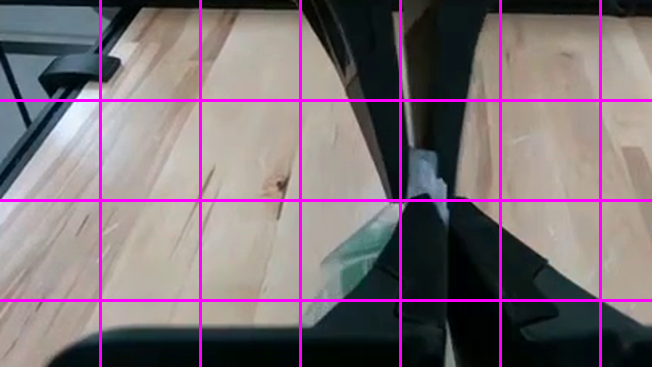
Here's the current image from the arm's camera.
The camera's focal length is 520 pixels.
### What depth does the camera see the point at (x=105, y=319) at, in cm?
about 29.6 centimetres

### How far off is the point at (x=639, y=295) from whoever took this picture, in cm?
about 26.4 centimetres

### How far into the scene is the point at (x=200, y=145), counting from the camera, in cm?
about 37.3 centimetres

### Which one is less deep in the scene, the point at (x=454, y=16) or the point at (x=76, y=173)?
the point at (x=454, y=16)

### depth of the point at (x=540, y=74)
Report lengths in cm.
about 38.6 centimetres

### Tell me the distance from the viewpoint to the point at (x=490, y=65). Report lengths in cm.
about 40.0 centimetres

